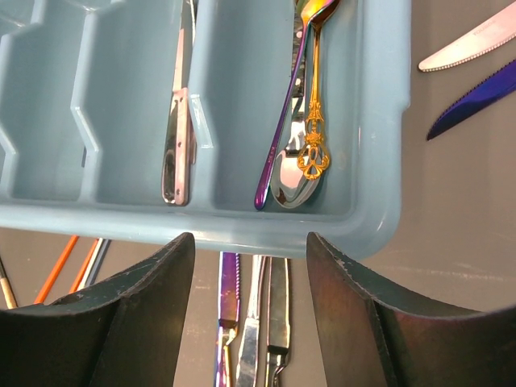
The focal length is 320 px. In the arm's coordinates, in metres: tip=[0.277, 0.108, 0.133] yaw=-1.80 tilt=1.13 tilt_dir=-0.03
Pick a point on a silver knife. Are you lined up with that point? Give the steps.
Silver knife: at (497, 30)
Where the gripper would land, going straight down: (271, 243)
Gap right in the picture ≈ 0.150 m
Gap up in the picture ≈ 0.161 m
Picture right, in the arm's axes = (cos(yaw), sin(yaw)) = (cos(-1.80), sin(-1.80)) = (-0.227, -0.974)
Picture up, in the arm's axes = (-sin(yaw), cos(yaw)) = (0.974, -0.227)
Move = gap right * picture right + gap up * picture up = 0.150 * (-0.227, -0.974) + 0.161 * (0.974, -0.227) = (0.123, -0.183) m
New position = tip + move = (0.277, 0.108) + (0.123, -0.183) = (0.400, -0.075) m
Distance to move = sqrt(0.123^2 + (-0.183)^2) = 0.220 m
Lined up (within 0.02 m)? 0.220 >= 0.02, so no
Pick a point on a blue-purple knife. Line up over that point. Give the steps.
Blue-purple knife: at (501, 84)
Where the gripper would land, going straight down: (271, 243)
Gap right in the picture ≈ 0.148 m
Gap up in the picture ≈ 0.118 m
Picture right, in the arm's axes = (cos(yaw), sin(yaw)) = (cos(-1.80), sin(-1.80)) = (-0.227, -0.974)
Picture up, in the arm's axes = (-sin(yaw), cos(yaw)) = (0.974, -0.227)
Move = gap right * picture right + gap up * picture up = 0.148 * (-0.227, -0.974) + 0.118 * (0.974, -0.227) = (0.081, -0.171) m
New position = tip + move = (0.277, 0.108) + (0.081, -0.171) = (0.358, -0.063) m
Distance to move = sqrt(0.081^2 + (-0.171)^2) = 0.189 m
Lined up already (within 0.02 m)? 0.189 >= 0.02, so no
